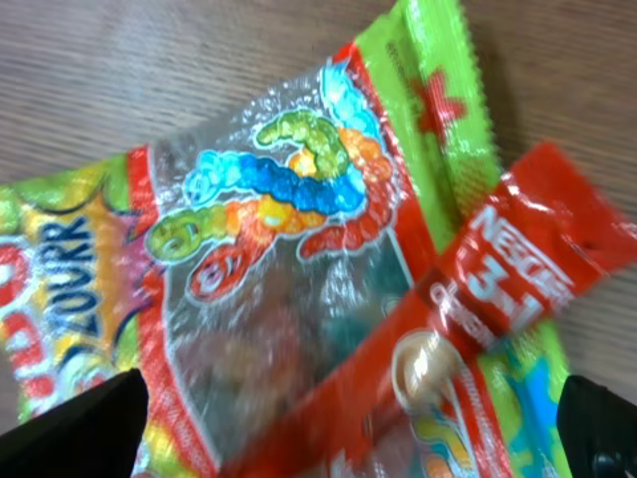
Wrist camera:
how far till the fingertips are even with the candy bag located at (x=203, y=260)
3.0 cm
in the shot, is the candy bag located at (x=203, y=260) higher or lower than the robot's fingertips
higher
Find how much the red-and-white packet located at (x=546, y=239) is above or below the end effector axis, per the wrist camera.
3.3 cm up
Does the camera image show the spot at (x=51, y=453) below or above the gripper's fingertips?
below
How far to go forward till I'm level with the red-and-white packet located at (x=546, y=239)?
1.2 cm
